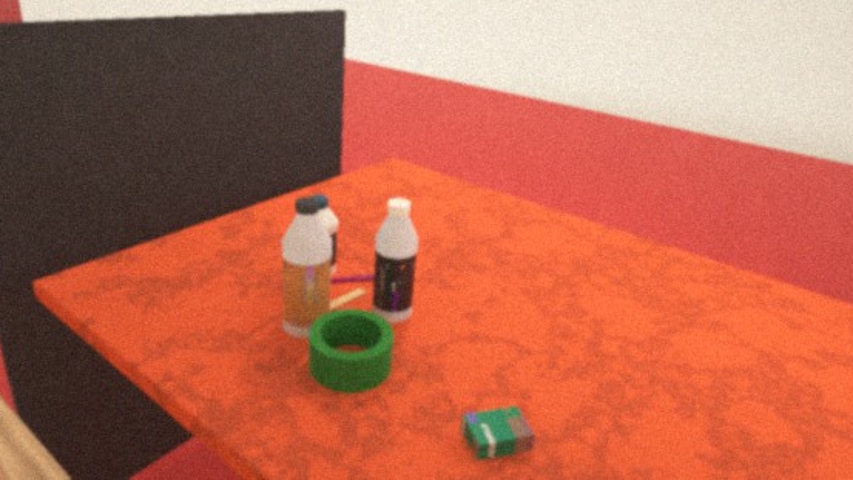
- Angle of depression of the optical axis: 27 deg
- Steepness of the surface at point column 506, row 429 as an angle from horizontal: 0 deg
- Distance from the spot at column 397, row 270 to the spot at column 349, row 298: 113 mm
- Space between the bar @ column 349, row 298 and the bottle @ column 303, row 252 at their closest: 9 mm
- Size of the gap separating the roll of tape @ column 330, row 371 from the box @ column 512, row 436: 111 mm
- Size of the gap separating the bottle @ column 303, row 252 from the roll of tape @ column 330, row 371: 22 mm
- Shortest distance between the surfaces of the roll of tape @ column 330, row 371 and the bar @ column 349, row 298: 67 mm
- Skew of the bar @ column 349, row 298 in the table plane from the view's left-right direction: 49 deg
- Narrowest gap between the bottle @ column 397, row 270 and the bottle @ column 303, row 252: 64 mm
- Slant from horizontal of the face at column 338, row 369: 90 deg
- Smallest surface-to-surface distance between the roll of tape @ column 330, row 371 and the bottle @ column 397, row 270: 55 mm
